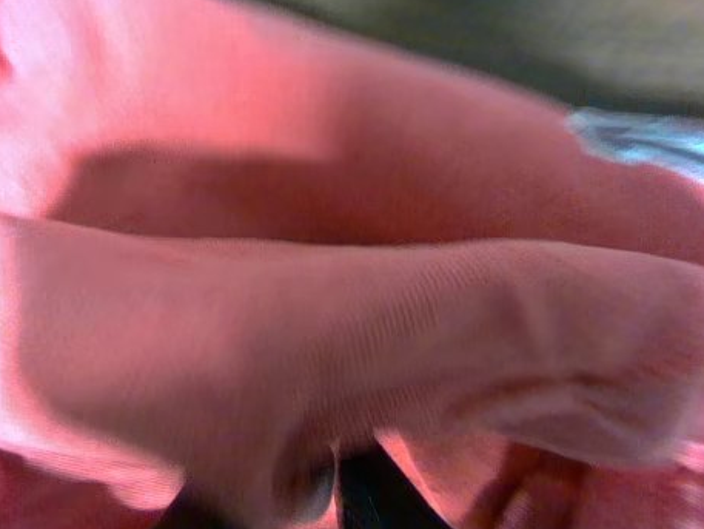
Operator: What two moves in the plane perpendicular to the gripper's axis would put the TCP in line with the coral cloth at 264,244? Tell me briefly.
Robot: Move 6 mm left and 30 mm up.
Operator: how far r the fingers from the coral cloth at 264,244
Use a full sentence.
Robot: The straight-line distance between the gripper tips and the coral cloth at 264,244 is 41 mm.
